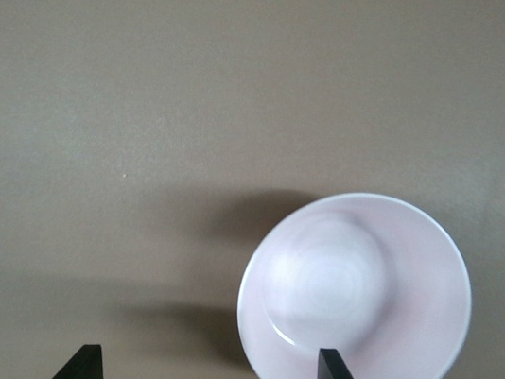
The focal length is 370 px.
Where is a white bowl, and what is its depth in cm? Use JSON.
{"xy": [357, 274], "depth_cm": 22.3}
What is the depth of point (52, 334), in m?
0.225
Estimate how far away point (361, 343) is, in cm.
22.9
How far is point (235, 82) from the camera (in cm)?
21.3
